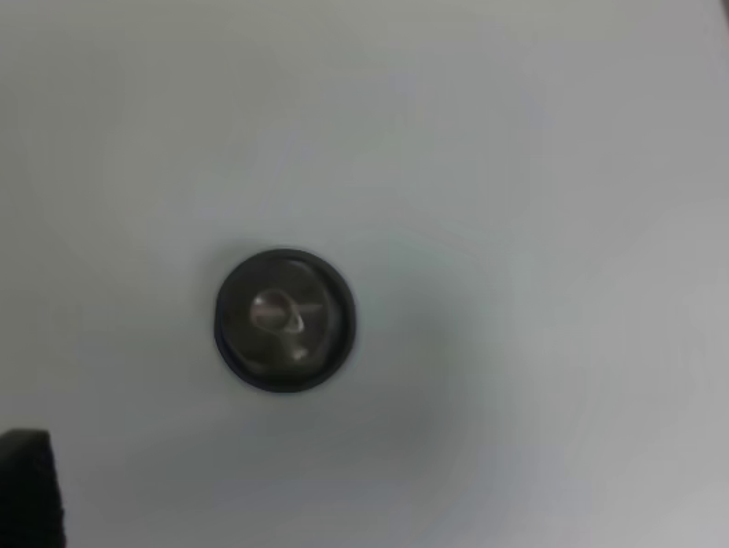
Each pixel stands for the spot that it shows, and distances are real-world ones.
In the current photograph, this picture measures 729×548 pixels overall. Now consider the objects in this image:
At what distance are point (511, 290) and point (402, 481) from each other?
54 mm

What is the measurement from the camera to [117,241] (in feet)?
0.682

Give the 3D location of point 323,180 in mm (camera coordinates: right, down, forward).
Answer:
(-10, -24, 211)

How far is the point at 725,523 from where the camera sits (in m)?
0.199

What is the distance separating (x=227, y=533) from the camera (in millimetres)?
199

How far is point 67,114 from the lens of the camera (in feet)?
0.697

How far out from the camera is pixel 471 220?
20.9cm

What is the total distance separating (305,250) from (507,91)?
66mm

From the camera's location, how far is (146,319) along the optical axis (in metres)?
0.205

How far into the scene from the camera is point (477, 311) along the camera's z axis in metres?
0.206

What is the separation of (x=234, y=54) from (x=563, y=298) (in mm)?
104

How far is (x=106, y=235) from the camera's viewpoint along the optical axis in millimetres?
208

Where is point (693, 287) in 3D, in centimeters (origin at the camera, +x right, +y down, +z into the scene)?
(8.3, 0.3, 20.7)

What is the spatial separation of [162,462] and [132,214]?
0.061m

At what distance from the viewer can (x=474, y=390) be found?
20.4 cm

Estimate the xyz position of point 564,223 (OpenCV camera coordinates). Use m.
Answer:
(0.051, -0.013, 0.209)

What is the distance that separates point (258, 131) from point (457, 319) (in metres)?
0.069

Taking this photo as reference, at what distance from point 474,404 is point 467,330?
0.72 inches
